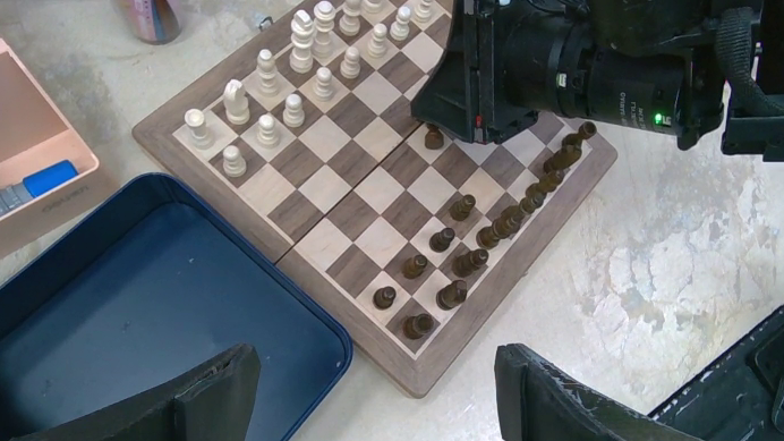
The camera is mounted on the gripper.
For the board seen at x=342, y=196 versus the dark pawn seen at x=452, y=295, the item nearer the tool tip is the dark pawn.
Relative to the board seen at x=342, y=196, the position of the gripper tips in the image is lower.
